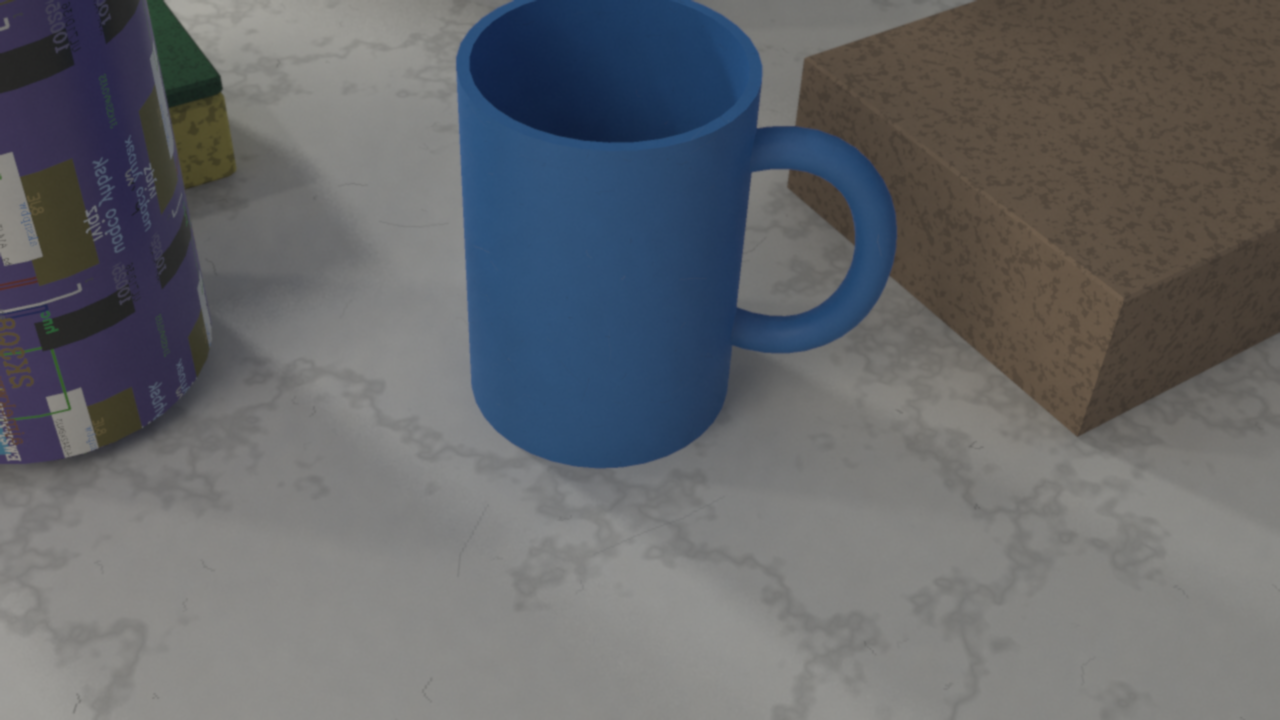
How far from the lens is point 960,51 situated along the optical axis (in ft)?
1.471

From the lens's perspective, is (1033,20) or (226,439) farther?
(1033,20)

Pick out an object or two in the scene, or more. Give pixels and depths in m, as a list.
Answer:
- mug (628, 224): 0.333 m

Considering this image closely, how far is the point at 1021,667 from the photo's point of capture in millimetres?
346

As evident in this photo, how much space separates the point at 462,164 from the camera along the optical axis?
0.353m

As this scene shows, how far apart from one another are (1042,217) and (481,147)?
14.9 cm

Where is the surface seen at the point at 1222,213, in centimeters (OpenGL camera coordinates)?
(15.2, 3.8, -39.5)

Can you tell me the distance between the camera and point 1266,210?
0.397m

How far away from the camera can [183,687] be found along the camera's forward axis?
13.10 inches

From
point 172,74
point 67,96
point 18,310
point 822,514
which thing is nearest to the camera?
point 67,96

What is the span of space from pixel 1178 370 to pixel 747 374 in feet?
0.382

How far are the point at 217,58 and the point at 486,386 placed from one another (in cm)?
19.9

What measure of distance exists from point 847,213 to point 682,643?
160 mm

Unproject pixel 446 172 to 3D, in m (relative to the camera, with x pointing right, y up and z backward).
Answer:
(-0.061, 0.059, -0.475)

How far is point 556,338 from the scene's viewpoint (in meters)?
0.358

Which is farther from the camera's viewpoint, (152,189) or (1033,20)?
(1033,20)

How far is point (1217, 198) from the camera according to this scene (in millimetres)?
400

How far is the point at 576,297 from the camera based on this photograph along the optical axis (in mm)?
347
